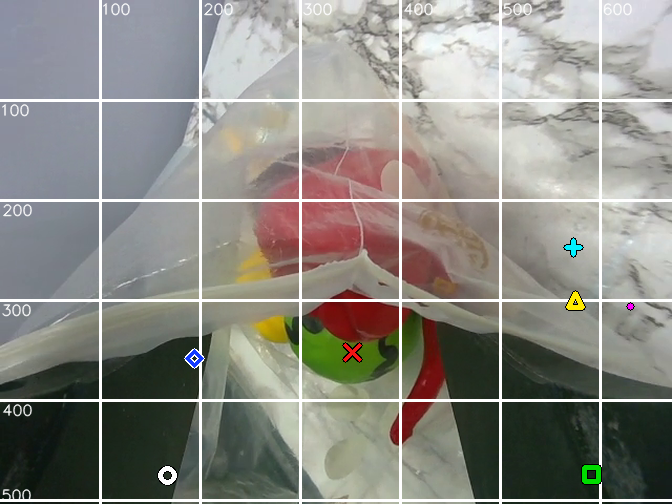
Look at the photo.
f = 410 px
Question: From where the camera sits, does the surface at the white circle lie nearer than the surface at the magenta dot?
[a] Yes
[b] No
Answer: a

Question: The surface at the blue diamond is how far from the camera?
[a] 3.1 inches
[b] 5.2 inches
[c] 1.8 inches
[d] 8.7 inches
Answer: b

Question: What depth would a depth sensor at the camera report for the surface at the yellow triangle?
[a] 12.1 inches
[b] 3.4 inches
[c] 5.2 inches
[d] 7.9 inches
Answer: d

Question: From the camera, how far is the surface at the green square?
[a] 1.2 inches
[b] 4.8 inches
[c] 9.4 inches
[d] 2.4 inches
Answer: d

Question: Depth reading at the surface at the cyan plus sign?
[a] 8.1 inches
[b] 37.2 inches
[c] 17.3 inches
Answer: a

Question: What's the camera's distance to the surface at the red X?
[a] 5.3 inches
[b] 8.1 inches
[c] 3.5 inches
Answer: b

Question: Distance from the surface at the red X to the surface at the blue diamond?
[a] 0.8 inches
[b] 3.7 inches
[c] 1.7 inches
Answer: b

